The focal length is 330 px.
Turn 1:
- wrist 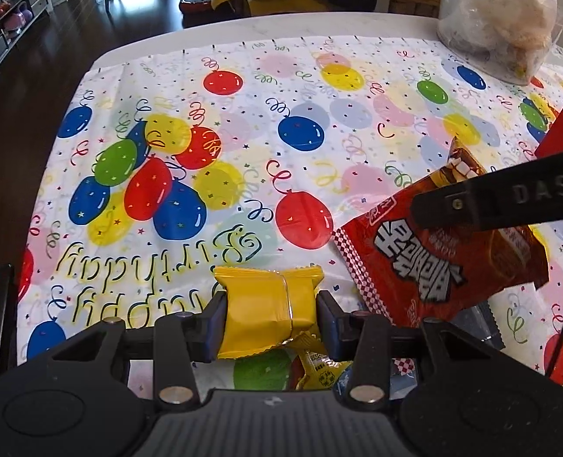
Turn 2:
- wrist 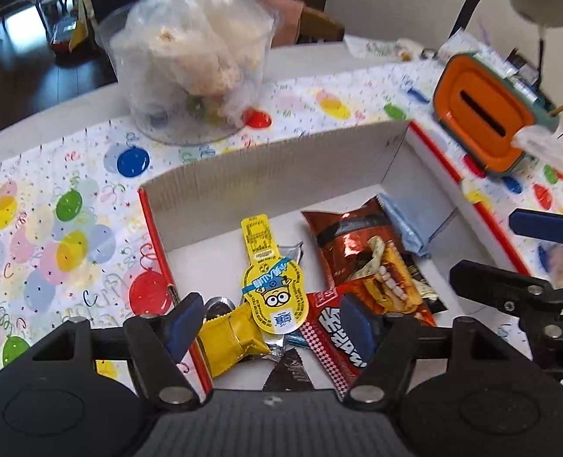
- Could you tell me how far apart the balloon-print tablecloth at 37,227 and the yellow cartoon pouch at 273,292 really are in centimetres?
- 29.1 cm
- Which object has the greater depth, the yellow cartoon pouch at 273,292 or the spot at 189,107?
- the spot at 189,107
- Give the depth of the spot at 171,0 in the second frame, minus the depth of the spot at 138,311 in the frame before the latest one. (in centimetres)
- 7.8 cm
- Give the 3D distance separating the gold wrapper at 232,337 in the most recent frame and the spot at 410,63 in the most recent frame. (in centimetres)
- 63.3 cm
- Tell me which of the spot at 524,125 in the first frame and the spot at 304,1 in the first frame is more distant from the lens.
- the spot at 304,1 in the first frame
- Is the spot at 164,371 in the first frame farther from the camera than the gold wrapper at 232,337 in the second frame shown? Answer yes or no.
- no
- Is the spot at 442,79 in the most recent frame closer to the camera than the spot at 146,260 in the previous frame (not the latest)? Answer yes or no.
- no
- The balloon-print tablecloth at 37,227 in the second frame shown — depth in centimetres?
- 30.8 cm
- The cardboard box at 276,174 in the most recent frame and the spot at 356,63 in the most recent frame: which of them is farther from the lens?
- the spot at 356,63 in the most recent frame
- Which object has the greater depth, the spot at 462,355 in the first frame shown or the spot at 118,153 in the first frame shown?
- the spot at 118,153 in the first frame shown
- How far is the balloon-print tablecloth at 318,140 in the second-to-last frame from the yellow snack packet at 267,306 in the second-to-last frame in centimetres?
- 17.5 cm
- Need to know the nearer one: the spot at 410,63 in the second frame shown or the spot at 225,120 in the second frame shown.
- the spot at 225,120 in the second frame shown
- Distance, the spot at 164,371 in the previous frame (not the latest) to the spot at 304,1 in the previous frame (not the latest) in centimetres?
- 200.7 cm
